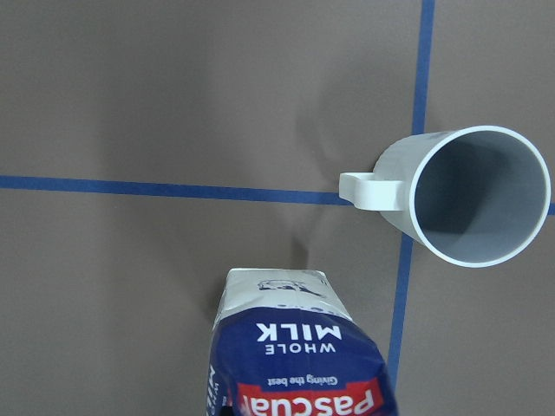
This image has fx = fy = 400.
I'd like the distance from the camera to the surface at (170, 367). In inches, please. Number only.
Answer: 13.4
Is the surface at (220, 101) nearer the camera than the surface at (443, 251) is?
Answer: no
need distance the surface at (368, 309) to the surface at (162, 385)
In inches, please. Number only.
Answer: 7.3
The surface at (33, 228) and the surface at (152, 399): distance? In inches, please. Number only.
Answer: 6.8
